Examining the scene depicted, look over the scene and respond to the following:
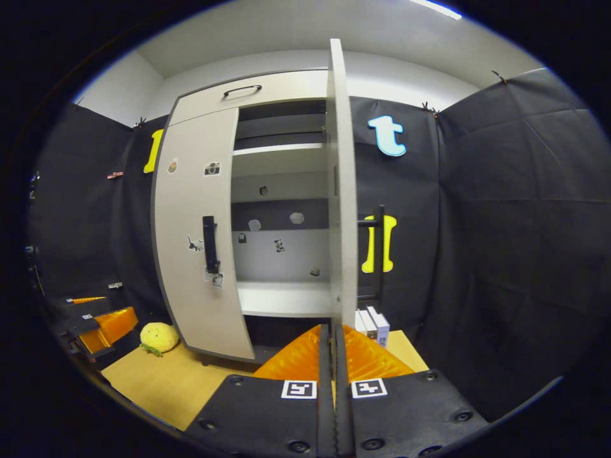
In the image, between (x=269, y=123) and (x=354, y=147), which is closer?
(x=269, y=123)

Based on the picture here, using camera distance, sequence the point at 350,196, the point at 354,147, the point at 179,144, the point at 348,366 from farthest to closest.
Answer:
1. the point at 354,147
2. the point at 179,144
3. the point at 350,196
4. the point at 348,366

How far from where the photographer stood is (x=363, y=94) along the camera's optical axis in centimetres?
88.5

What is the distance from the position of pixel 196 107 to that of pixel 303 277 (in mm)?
730

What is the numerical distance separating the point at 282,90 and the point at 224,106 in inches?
6.42

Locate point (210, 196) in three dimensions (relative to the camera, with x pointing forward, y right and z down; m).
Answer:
(0.435, -0.222, -0.085)

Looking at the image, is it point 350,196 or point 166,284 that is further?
point 166,284

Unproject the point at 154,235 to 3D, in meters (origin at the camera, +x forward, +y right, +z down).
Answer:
(0.428, -0.398, 0.016)

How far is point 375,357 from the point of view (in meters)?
0.085

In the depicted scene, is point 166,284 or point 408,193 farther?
point 408,193

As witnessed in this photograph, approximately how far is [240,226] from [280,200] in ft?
0.626

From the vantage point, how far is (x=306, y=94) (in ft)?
1.436

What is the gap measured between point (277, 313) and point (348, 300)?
1.148ft

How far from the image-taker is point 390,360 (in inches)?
3.12

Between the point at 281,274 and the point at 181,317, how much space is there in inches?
15.74

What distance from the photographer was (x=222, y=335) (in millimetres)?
470

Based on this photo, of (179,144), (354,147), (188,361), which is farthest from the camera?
(354,147)

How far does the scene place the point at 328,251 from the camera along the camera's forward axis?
0.706m

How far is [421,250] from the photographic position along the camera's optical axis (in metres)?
0.895

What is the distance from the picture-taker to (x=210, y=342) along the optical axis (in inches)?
18.66

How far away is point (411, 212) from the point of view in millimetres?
889

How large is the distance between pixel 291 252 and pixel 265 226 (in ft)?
0.461

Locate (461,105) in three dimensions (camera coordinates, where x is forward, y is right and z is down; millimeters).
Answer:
(632, 784, -761)
